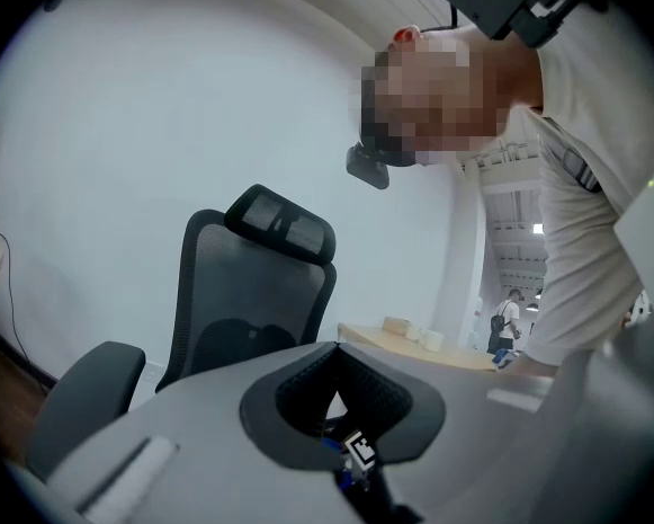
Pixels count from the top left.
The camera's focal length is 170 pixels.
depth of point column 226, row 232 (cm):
42.8
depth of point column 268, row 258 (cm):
49.8
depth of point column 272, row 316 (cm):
49.4
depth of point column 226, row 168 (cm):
51.7
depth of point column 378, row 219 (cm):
94.5
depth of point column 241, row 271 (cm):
44.9
